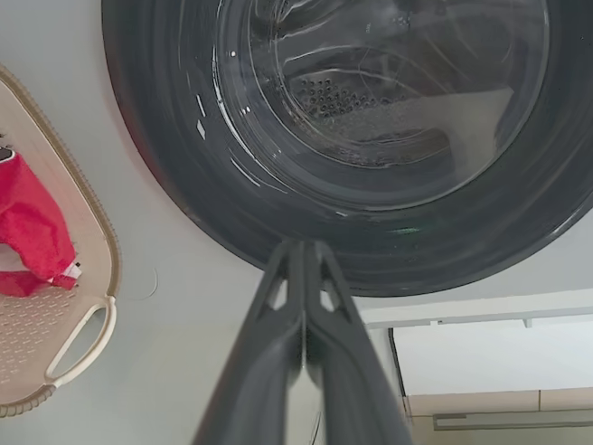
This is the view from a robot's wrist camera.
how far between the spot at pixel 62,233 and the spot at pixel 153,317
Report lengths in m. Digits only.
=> 0.183
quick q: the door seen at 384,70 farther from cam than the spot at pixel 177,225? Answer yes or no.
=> No.
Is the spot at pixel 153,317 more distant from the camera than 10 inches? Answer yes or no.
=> Yes.
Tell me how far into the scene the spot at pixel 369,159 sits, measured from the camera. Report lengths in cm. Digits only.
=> 46.1
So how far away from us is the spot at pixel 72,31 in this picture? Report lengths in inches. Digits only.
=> 15.5
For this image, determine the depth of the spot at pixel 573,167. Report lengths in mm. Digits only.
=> 360
